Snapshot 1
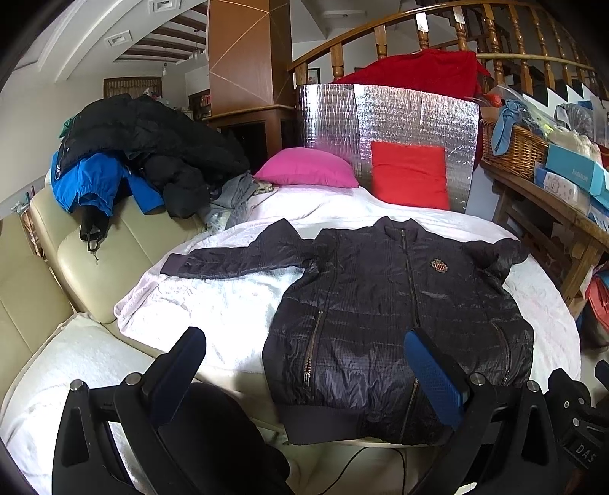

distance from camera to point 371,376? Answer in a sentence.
Point 371,376 appears at a camera distance of 11.8 in.
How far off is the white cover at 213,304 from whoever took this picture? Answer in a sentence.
The depth of the white cover at 213,304 is 18.7 in.
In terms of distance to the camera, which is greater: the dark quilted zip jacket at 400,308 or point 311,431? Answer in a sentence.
Comparing point 311,431 and the dark quilted zip jacket at 400,308, the more distant object is the dark quilted zip jacket at 400,308.
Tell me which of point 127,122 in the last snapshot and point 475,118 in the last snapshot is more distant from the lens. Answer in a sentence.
Between point 127,122 in the last snapshot and point 475,118 in the last snapshot, the greater distance from the camera belongs to point 475,118 in the last snapshot.
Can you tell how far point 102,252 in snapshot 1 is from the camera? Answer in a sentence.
Point 102,252 in snapshot 1 appears at a camera distance of 17.9 in.
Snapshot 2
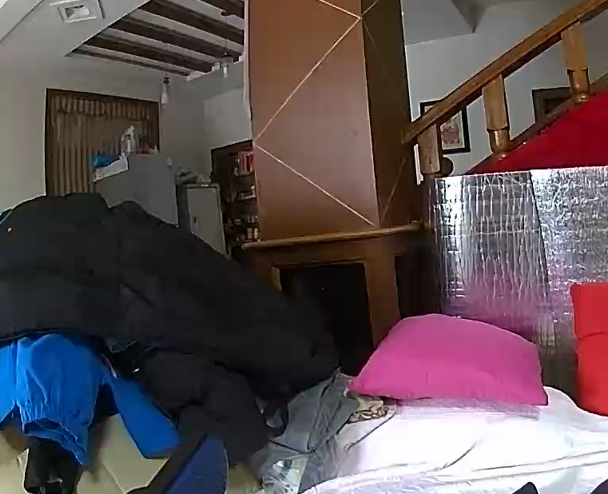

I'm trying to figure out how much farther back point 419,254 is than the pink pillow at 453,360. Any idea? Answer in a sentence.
With the pink pillow at 453,360 set to zero depth, point 419,254 sits at 18.5 in.
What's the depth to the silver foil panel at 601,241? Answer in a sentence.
The range from the camera to the silver foil panel at 601,241 is 44.6 in.
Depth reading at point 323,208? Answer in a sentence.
The scene depth at point 323,208 is 51.7 in.
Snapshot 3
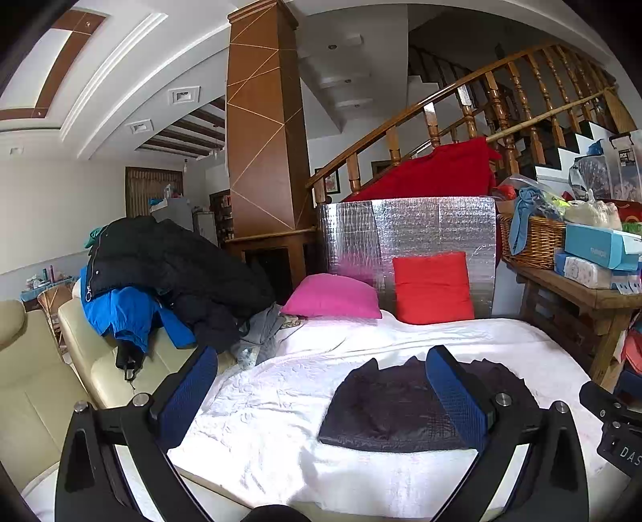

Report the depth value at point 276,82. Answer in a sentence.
Relative to the camera, point 276,82 sits at a depth of 41.5 in.
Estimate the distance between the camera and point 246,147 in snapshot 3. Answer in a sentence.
Along the camera's viewing axis, point 246,147 in snapshot 3 is 46.8 in out.
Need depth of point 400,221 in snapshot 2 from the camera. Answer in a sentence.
The camera's distance to point 400,221 in snapshot 2 comes out to 53.2 in.
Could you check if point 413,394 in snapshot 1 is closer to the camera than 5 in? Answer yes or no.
No.
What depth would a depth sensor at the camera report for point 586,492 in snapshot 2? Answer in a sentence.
The scene depth at point 586,492 in snapshot 2 is 24.4 in.
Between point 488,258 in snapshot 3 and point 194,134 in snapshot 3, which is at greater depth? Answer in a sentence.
Ranking point 488,258 in snapshot 3 and point 194,134 in snapshot 3 by depth, the farther comes out as point 194,134 in snapshot 3.
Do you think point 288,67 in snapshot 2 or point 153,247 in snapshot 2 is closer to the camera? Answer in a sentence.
Point 288,67 in snapshot 2 and point 153,247 in snapshot 2 differ in depth, and the closer of them is point 153,247 in snapshot 2.
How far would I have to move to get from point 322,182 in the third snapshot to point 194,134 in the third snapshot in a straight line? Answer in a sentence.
The real-world distance between point 322,182 in the third snapshot and point 194,134 in the third snapshot is approximately 143.7 in.
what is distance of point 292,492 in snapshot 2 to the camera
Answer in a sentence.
From the lens, point 292,492 in snapshot 2 is about 32.7 in away.
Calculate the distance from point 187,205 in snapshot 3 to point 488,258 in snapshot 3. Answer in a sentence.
The real-world distance between point 187,205 in snapshot 3 and point 488,258 in snapshot 3 is approximately 194.9 in.
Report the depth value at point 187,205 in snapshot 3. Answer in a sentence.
The photo places point 187,205 in snapshot 3 at a depth of 169.5 in.
